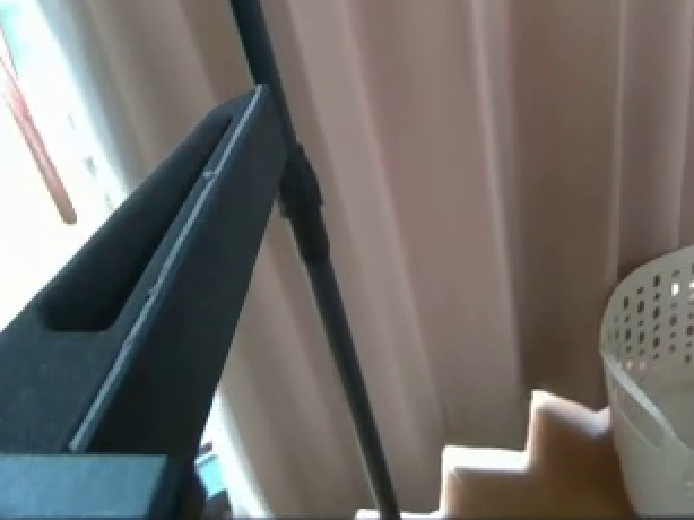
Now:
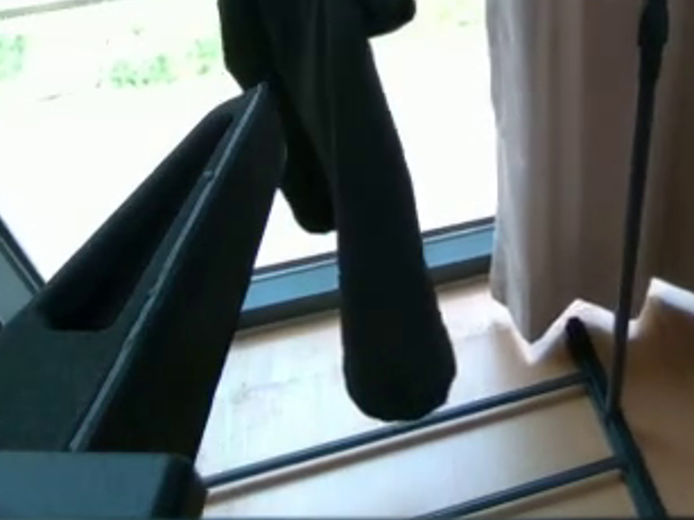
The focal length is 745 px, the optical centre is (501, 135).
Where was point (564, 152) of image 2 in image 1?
[271, 342]
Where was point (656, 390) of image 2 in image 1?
out of view
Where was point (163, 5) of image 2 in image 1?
out of view
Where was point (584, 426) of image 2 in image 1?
out of view
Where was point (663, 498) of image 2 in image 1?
out of view
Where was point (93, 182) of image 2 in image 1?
out of view
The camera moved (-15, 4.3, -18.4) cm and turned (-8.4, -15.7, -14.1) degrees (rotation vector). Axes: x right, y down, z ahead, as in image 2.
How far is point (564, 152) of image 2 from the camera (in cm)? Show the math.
Match in image 1: (271, 342)
Lens distortion: small
With the camera's turn undone = (271, 342) rotated by (8.4, 15.7, 14.1) degrees = (456, 188)
Shift in x = 456 - 564 = -108 px
Pixels from centre = 456 - 501 = -45 px
Depth = (focal length * move right - pixels from centre * move ahead) / shift = (745 * (-15) - (-45) * (-18.4)) / (-108) = (-11175 - 828) / (-108) = -12003 / (-108) = 111.1 cm
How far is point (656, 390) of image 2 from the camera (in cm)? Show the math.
Match in image 1: out of view, so can't triangulate
Depth by eye ≈ 134.8 cm
